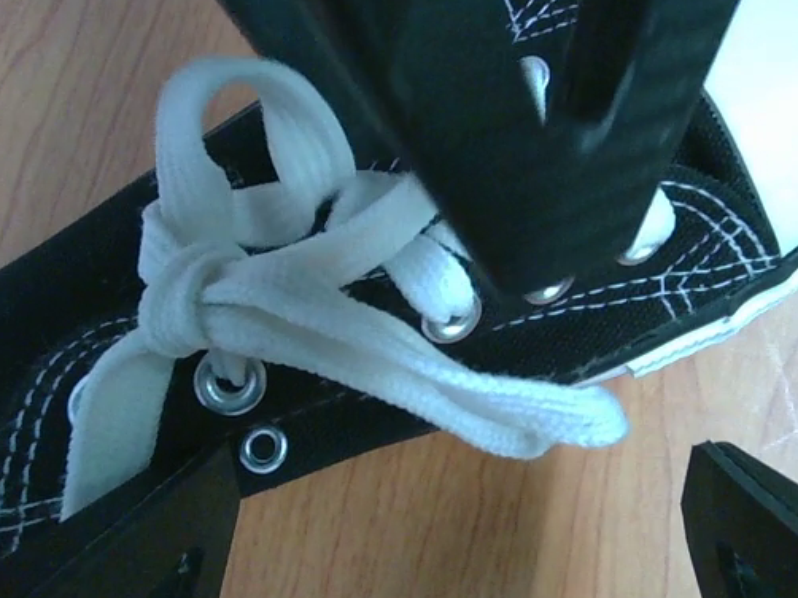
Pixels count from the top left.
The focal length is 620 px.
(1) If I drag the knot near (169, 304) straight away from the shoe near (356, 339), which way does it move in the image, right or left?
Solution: left
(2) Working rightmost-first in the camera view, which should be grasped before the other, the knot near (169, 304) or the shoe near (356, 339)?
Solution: the shoe
